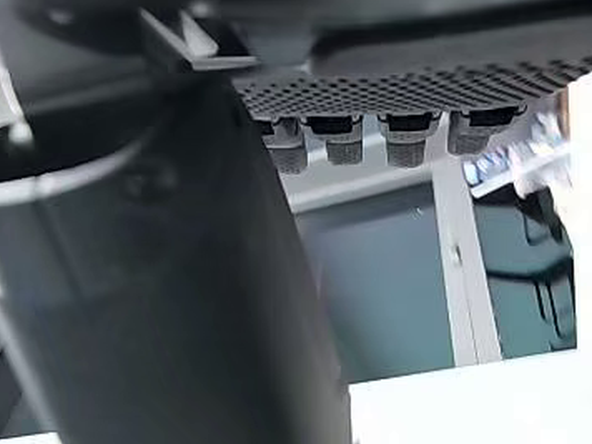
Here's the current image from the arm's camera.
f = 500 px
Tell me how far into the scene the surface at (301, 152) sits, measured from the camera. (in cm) 14.2 cm.
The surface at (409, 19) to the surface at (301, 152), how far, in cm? 9.5 cm.
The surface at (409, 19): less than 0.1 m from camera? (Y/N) Y.
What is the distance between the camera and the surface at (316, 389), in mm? 64 mm.
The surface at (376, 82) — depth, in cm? 6.8 cm.
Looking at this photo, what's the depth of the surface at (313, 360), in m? 0.064 m.
